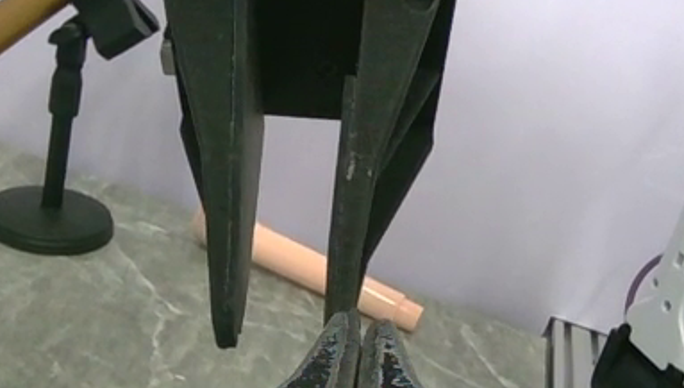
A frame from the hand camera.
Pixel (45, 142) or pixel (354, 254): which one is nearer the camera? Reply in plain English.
Depth-wise, of pixel (45, 142) and pixel (354, 254), the nearer is pixel (354, 254).
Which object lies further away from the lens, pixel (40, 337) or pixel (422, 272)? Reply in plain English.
When pixel (40, 337) and pixel (422, 272) are compared by camera distance, the farther is pixel (422, 272).
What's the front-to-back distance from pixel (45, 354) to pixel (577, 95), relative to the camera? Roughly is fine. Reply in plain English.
How much farther pixel (577, 95) is than pixel (45, 354) from the camera: 18 cm.
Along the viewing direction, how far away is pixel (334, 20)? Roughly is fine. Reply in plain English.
Relative to the camera, pixel (334, 20) sits at a depth of 20 cm.
